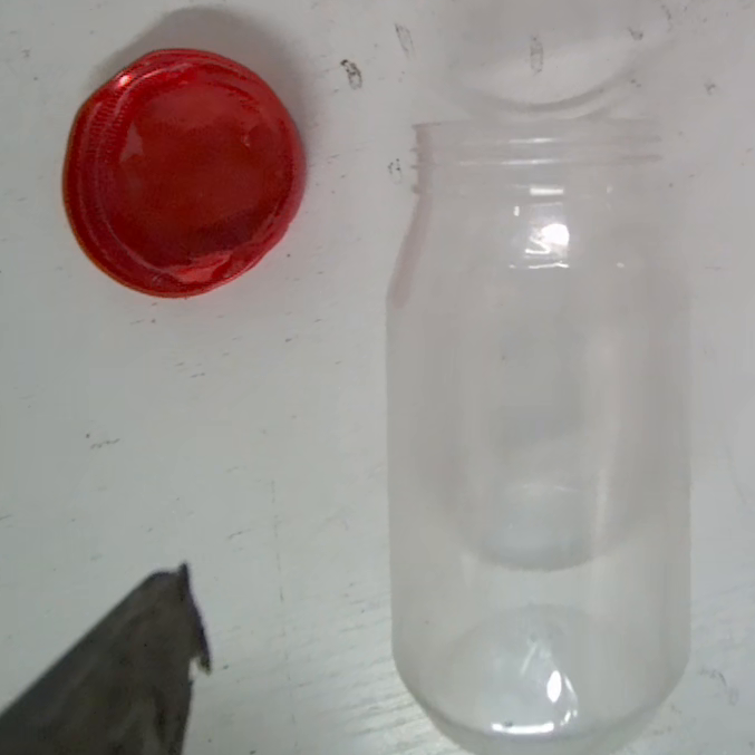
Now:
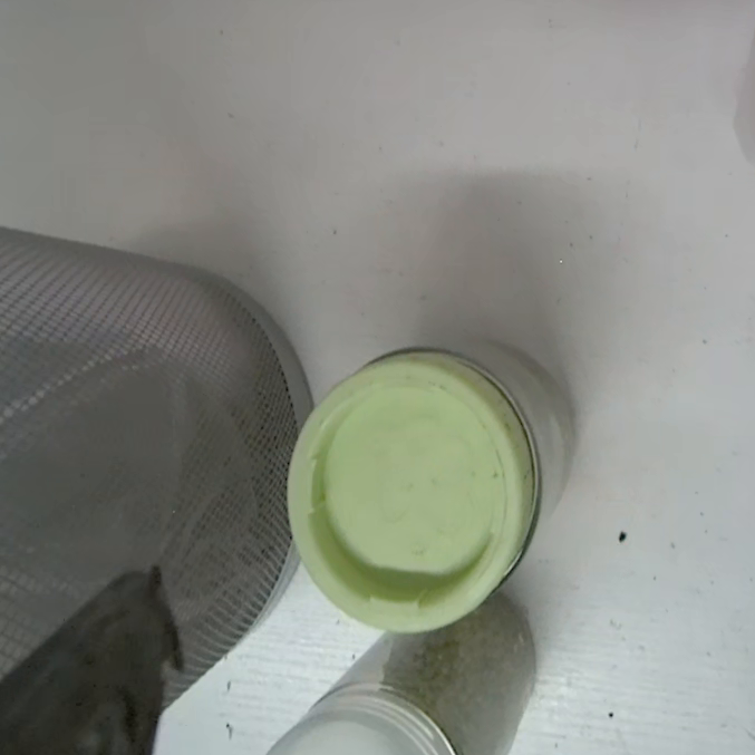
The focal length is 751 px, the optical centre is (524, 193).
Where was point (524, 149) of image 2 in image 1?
hidden
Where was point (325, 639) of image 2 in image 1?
out of view
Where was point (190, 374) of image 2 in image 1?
out of view
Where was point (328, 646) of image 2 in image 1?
out of view
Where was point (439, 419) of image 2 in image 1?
out of view
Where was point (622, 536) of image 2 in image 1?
out of view
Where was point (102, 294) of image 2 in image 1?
out of view
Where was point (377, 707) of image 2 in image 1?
out of view
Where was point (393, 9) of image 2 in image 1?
out of view
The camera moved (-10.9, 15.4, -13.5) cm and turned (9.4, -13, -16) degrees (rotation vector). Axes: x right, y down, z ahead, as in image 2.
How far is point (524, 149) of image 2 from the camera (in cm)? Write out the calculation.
Same point in image 1: hidden, so can't triangulate
Estimated depth ≈ 36.3 cm
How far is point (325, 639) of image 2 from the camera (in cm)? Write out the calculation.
Same point in image 1: out of view, so can't triangulate
Estimated depth ≈ 34.9 cm
